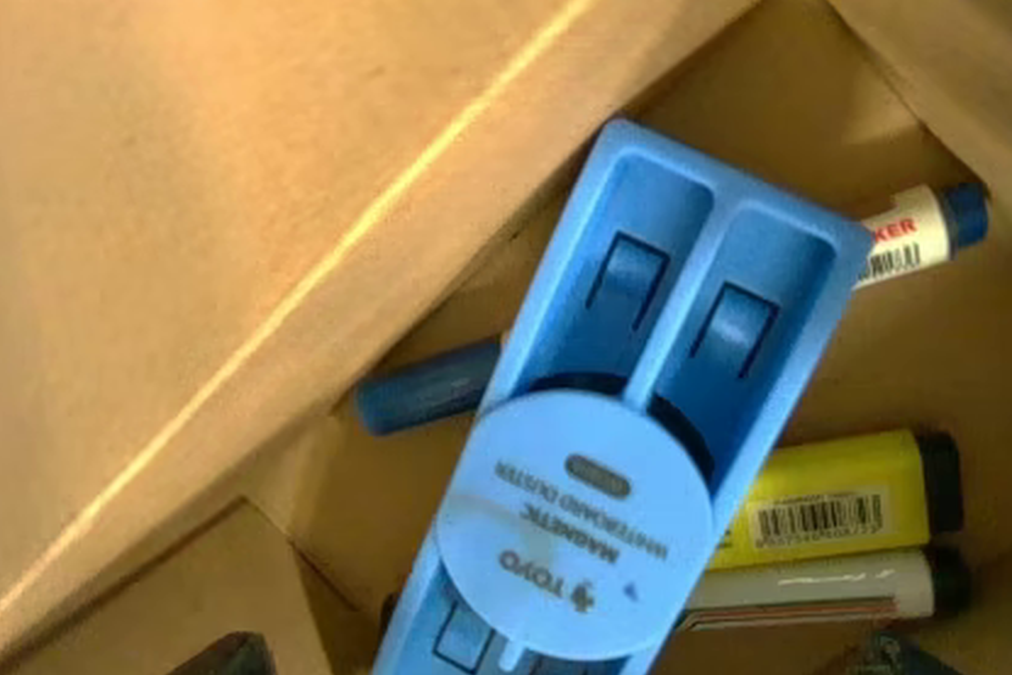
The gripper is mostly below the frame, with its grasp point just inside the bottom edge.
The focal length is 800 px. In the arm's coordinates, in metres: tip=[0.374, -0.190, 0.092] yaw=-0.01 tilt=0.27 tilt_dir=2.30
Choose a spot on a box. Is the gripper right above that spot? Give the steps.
Box: at (40, 327)
Spot straight below the gripper: (622, 495)
Gap right in the picture ~ -0.073 m
Gap up in the picture ~ 0.037 m
Picture right, in the arm's axes = (cos(yaw), sin(yaw)) = (cos(-0.01), sin(-0.01)) = (1.000, -0.010)
Picture up, in the arm's axes = (-sin(yaw), cos(yaw)) = (0.010, 1.000)
Move = gap right * picture right + gap up * picture up = -0.073 * (1.000, -0.010) + 0.037 * (0.010, 1.000) = (-0.073, 0.038) m
Target = tip + move = (0.374, -0.190) + (-0.073, 0.038) = (0.301, -0.152) m
Distance to move = sqrt((-0.073)**2 + 0.038**2) = 0.082 m
Lined up (within 0.02 m)? 0.082 >= 0.02, so no
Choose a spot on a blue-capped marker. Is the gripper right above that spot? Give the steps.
Blue-capped marker: at (935, 225)
Spot straight below the gripper: (622, 495)
Gap right in the picture ~ 0.058 m
Gap up in the picture ~ 0.050 m
Picture right, in the arm's axes = (cos(yaw), sin(yaw)) = (cos(-0.01), sin(-0.01)) = (1.000, -0.010)
Picture up, in the arm's axes = (-sin(yaw), cos(yaw)) = (0.010, 1.000)
Move = gap right * picture right + gap up * picture up = 0.058 * (1.000, -0.010) + 0.050 * (0.010, 1.000) = (0.059, 0.049) m
Target = tip + move = (0.374, -0.190) + (0.059, 0.049) = (0.433, -0.141) m
Distance to move = sqrt(0.059**2 + 0.049**2) = 0.077 m
Lined up (within 0.02 m)? 0.077 >= 0.02, so no
